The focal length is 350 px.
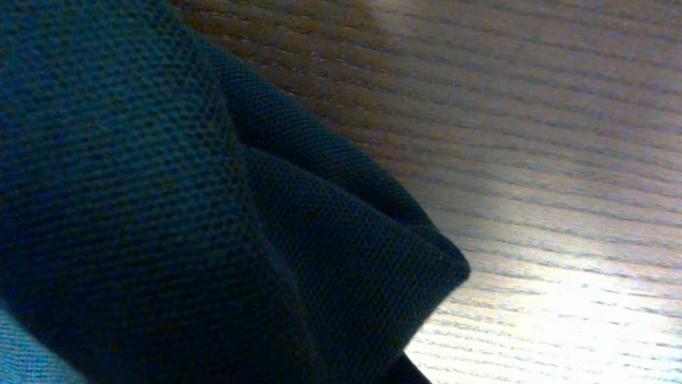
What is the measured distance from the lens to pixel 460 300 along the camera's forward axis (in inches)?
4.01

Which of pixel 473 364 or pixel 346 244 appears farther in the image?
pixel 473 364

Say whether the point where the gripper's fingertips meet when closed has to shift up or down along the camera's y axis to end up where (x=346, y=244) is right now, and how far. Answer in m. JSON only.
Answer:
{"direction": "up", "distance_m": 0.023}

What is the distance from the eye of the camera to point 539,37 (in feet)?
0.250

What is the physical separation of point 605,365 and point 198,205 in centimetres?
13.5

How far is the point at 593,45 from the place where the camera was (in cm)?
7.7

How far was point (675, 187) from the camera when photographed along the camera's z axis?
8.9 centimetres

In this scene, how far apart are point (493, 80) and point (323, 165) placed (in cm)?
4.4

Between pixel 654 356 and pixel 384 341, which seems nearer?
pixel 384 341

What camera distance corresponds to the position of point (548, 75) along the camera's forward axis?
7.9 centimetres

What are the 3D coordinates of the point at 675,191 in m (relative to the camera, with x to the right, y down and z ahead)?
(0.088, 0.000, 0.089)

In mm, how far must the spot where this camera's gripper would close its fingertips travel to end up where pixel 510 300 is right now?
52

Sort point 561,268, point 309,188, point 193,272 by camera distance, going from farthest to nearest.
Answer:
point 561,268, point 309,188, point 193,272

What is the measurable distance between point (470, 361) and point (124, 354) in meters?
0.099

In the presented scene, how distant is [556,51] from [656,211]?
5.4cm

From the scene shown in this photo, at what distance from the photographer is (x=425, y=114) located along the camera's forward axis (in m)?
0.082

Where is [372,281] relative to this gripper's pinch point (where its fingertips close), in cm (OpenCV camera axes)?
(0.7, -1.6, -2.3)

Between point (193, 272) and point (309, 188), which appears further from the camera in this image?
point (309, 188)

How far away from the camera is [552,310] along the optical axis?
0.341 feet

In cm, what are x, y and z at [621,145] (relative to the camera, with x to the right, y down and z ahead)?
(7.1, -1.1, 8.5)

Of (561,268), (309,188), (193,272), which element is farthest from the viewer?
(561,268)

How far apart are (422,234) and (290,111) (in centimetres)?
4.3

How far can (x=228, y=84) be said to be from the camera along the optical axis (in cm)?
7.9

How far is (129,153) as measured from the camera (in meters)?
0.057

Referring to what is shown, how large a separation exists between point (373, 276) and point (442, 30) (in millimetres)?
56

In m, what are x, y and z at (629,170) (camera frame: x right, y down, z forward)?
(0.074, -0.005, 0.087)

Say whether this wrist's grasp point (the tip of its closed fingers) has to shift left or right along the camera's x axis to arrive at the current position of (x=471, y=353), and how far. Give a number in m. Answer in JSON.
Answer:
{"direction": "right", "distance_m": 0.043}
